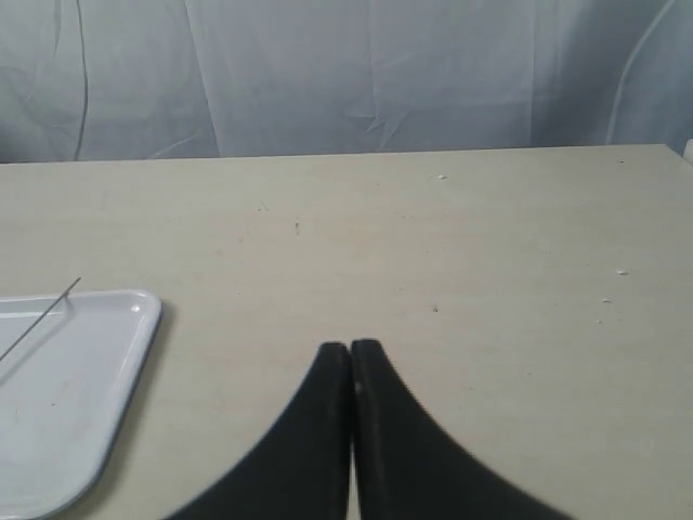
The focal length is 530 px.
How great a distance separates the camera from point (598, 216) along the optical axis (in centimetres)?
52.1

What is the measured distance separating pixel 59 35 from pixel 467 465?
85.7cm

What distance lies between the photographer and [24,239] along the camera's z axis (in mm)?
541

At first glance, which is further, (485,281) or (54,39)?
(54,39)

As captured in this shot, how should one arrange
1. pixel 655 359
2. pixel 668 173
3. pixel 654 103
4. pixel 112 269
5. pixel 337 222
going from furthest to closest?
pixel 654 103
pixel 668 173
pixel 337 222
pixel 112 269
pixel 655 359

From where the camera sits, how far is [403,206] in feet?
1.835

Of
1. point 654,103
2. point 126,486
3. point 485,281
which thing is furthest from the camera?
point 654,103

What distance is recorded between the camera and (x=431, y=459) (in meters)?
0.072

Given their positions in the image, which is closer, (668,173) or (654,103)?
(668,173)

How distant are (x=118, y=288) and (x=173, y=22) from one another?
1.421 ft

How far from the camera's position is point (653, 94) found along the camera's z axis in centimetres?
74.5

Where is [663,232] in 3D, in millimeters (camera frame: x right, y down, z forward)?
(290, -5, 491)

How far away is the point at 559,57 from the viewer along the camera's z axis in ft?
2.376

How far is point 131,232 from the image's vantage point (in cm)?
54.3

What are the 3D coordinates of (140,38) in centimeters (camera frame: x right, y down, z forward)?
(-28.5, -27.6, 74.7)

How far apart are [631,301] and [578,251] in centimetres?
7.1

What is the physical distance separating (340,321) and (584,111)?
0.550 m

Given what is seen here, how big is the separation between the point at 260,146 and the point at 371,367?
2.488 feet

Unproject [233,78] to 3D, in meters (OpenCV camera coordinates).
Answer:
(-0.161, -0.229, 0.771)

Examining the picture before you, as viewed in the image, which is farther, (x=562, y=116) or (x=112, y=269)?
(x=562, y=116)

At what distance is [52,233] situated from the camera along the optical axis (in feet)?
1.801

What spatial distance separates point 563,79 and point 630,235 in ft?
1.097

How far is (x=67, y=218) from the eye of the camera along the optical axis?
57.5cm
